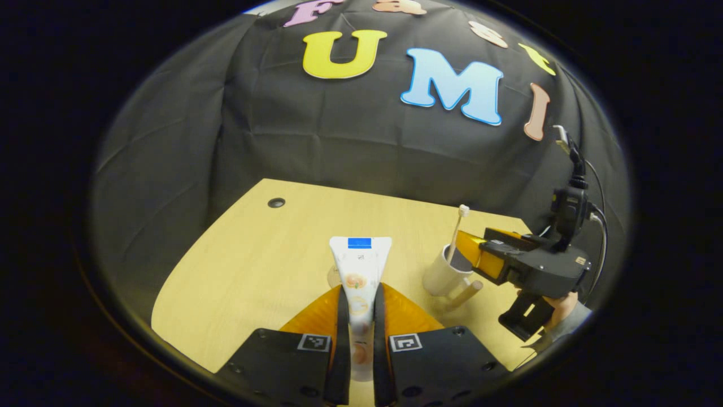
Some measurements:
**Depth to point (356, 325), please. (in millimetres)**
106

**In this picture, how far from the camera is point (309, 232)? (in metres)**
0.484

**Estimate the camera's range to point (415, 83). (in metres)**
0.521

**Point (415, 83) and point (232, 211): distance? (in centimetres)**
85.1

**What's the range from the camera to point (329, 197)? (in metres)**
0.655

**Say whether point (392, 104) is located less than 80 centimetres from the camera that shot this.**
Yes.

